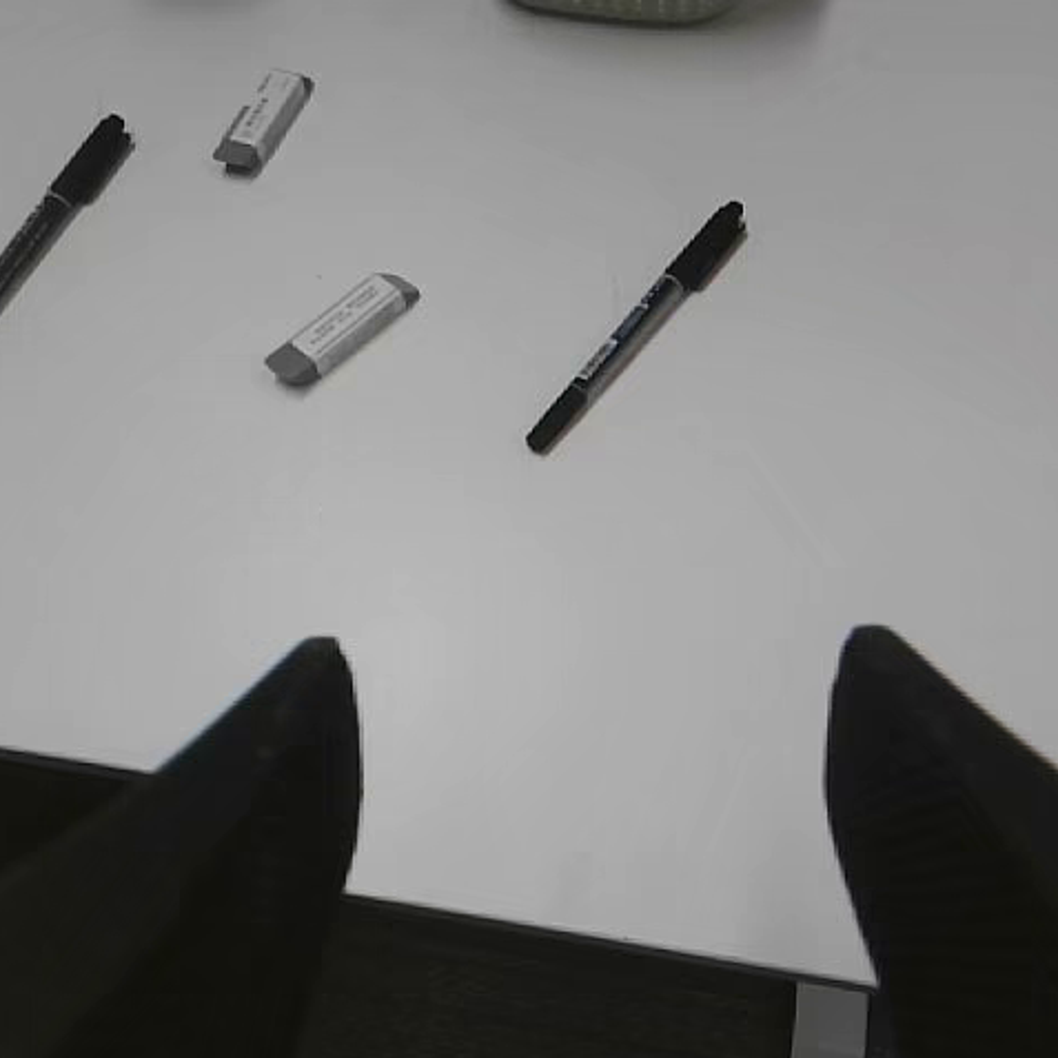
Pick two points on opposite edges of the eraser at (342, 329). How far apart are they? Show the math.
True size ≈ 6.2 cm
Edge pixels: (280, 380), (404, 279)
Size in the image = √((404 - 280)² + (380 - 279)²) = 160 px
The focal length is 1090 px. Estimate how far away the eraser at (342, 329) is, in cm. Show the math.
Depth = focal length · true size / size in the image = 1090 · 6.2 / 160 = 42.2 cm
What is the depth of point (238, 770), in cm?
8.9
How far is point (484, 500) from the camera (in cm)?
38.0
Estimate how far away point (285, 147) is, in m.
0.47
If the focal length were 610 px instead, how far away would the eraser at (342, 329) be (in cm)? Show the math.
Depth = focal length · true size / size in the image = 610 · 6.2 / 160 = 23.6 cm
